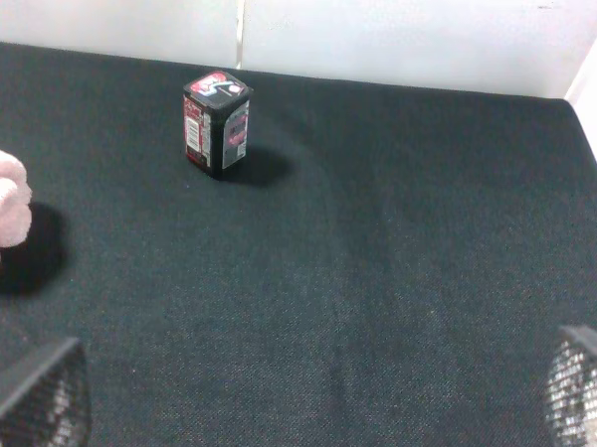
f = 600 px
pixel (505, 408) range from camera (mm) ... 421
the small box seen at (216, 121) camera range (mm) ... 488
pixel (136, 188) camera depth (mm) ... 515
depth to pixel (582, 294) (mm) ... 499
